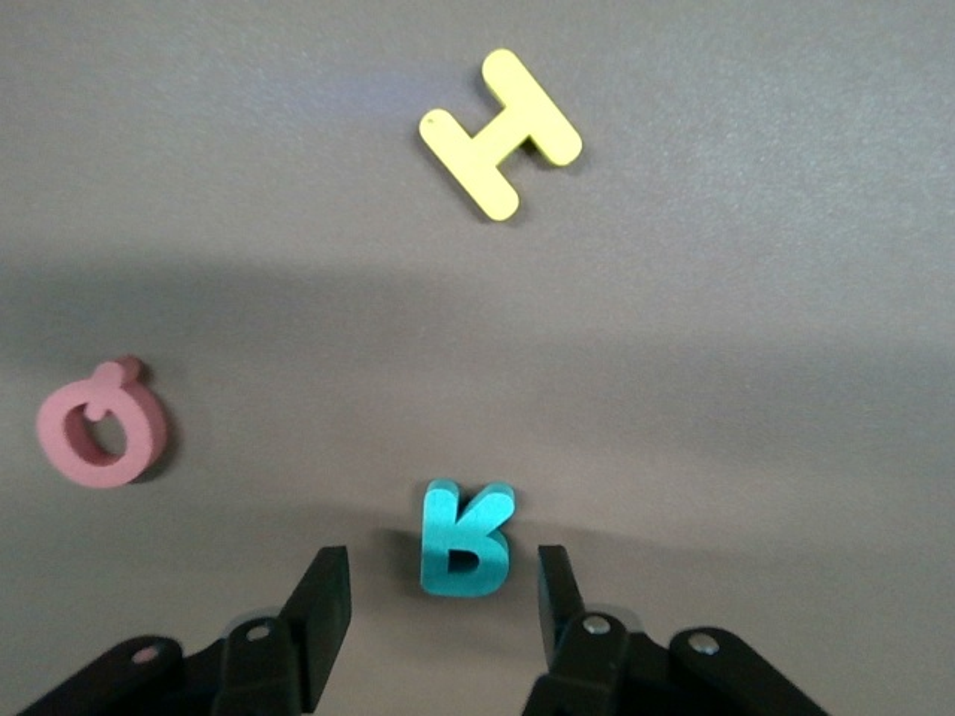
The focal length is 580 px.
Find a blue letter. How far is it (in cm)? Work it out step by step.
Location: (472, 537)
Edge pixels: (465, 595), (468, 502)
Apparent span = √((468 − 465)² + (595 − 502)²) = 93 px
Physical span ≈ 2.8 cm
Distance from the camera = focal length × physical span ÷ apparent span = 580 × 2.8 ÷ 93 = 17.5 cm
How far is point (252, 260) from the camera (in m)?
0.157
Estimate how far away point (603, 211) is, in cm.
15.1
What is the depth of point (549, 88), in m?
0.145
